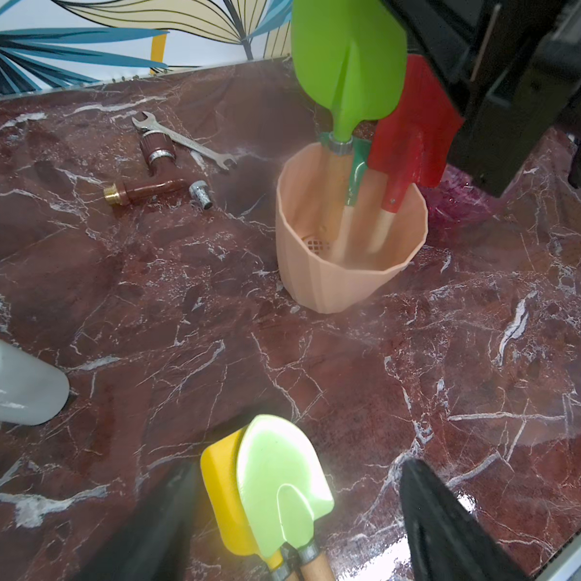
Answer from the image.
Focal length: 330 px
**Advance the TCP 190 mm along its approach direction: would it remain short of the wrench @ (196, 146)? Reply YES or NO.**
YES

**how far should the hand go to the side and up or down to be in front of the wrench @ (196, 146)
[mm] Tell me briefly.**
134 mm left and 51 mm up.

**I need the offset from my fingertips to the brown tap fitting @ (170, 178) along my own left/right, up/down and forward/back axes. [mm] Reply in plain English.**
To get to the brown tap fitting @ (170, 178): 151 mm left, 24 mm up and 339 mm forward.

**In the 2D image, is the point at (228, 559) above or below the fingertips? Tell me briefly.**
The point at (228, 559) appears below the fingertips in the 2D image.

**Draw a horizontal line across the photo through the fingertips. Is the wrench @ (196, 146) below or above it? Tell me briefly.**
The wrench @ (196, 146) appears above the fingertips in the photo.

